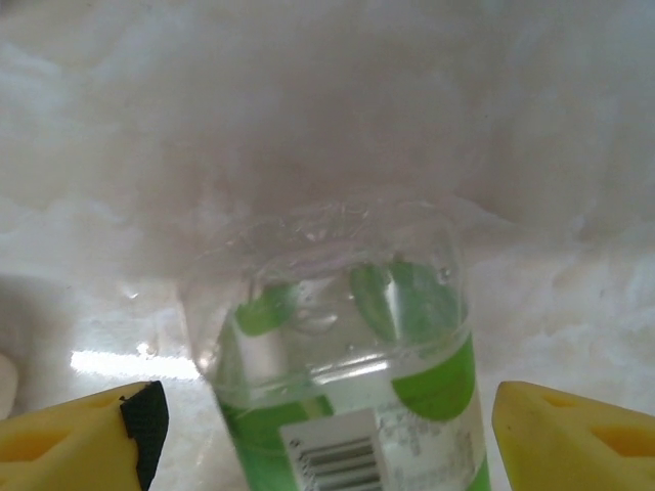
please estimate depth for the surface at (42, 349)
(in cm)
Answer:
About 12.4 centimetres
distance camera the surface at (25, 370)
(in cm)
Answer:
About 12.6 centimetres
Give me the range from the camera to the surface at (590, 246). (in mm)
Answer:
About 129 millimetres
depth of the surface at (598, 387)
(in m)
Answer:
About 0.145 metres
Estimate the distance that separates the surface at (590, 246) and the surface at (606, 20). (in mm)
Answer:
About 65 millimetres
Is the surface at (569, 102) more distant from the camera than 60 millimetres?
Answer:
Yes
